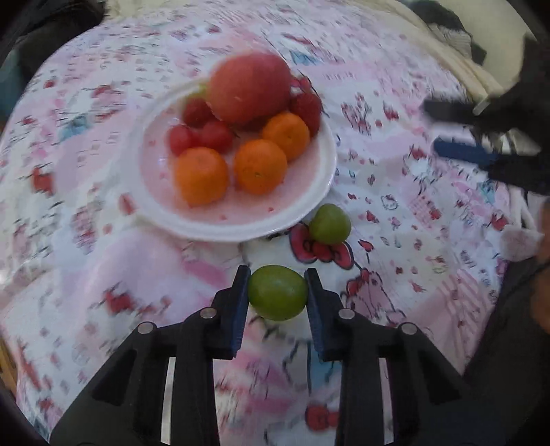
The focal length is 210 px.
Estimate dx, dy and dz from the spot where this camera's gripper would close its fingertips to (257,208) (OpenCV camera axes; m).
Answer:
(-0.015, -0.045, 0.039)

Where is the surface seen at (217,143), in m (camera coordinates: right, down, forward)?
(-0.051, -0.067, 0.170)

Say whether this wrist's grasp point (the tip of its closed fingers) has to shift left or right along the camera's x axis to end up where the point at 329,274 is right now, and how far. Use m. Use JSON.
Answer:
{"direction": "right", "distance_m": 0.041}

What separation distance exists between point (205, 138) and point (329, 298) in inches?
6.18

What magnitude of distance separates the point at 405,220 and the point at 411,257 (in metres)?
0.040

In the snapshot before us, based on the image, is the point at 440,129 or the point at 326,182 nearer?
the point at 326,182

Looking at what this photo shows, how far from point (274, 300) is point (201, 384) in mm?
60

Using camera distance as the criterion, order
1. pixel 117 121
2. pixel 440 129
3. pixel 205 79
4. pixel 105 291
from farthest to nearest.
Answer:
pixel 440 129, pixel 205 79, pixel 117 121, pixel 105 291

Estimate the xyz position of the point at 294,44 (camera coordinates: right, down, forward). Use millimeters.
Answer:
(30, -291, 259)

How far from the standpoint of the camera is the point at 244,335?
0.128 meters

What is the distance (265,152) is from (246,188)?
0.032m

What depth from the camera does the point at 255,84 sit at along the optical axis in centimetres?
14.5

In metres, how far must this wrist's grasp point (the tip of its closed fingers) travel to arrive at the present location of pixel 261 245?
0.034

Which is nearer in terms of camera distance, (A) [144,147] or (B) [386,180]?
(A) [144,147]

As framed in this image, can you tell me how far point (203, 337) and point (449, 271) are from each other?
0.730 ft

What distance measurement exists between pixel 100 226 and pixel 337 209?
20.4 centimetres

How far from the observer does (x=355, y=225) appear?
0.178 metres

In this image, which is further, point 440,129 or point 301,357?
point 440,129

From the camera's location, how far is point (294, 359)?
117 mm

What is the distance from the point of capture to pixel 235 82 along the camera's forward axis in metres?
0.142

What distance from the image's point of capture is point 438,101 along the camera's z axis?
0.260ft

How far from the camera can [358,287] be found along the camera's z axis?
0.497ft

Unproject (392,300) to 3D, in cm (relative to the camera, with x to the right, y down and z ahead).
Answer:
(9.8, 6.8, 15.1)

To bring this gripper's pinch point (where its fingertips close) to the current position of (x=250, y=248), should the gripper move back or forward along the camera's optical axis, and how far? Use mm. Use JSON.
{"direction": "forward", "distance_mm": 27}

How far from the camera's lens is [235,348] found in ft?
0.220

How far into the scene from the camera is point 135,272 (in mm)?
126

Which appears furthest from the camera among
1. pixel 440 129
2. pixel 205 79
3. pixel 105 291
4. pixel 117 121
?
pixel 440 129
